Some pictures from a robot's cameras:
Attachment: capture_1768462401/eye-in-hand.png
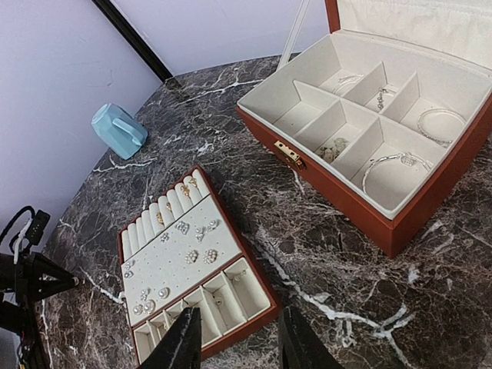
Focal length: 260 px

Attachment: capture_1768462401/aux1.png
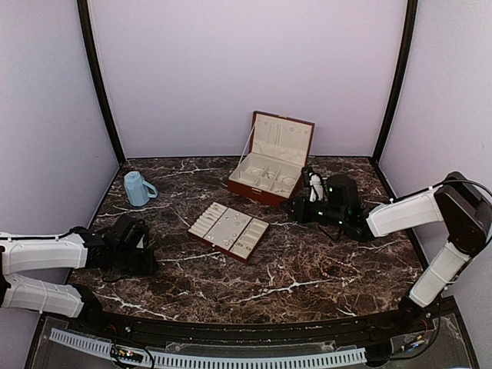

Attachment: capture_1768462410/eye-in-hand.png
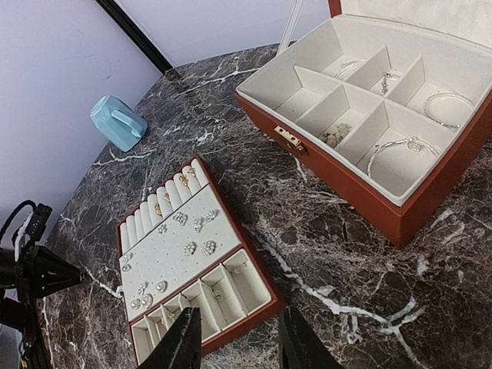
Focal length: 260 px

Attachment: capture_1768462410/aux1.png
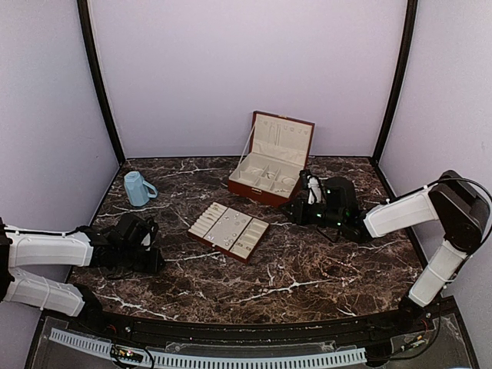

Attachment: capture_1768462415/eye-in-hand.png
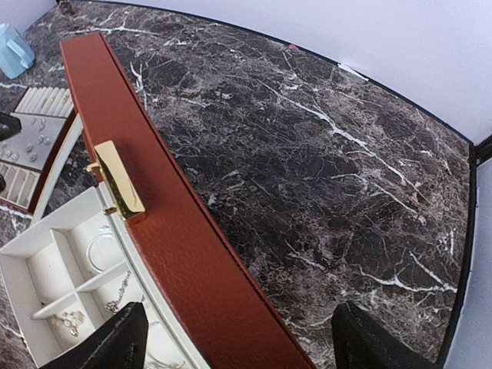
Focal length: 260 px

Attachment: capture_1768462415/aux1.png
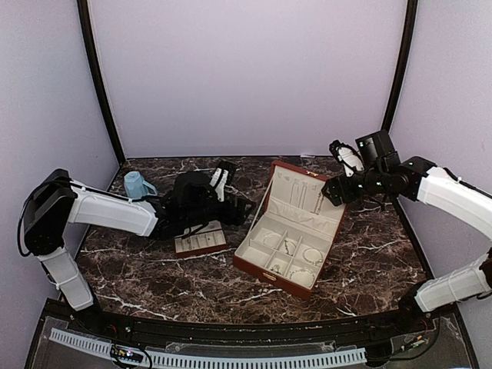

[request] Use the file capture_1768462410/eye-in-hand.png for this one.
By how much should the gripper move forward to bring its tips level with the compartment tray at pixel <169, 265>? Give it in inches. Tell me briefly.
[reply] Estimated 5.0 inches.
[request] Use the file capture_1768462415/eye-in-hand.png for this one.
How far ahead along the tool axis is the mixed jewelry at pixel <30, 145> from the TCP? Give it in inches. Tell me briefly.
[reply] 9.6 inches along the approach axis.
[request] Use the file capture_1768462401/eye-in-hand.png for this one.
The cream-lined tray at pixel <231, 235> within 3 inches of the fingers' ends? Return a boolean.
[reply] False
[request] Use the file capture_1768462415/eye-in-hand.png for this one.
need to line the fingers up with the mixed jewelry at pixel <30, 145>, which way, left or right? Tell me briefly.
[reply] Left, no doubt.
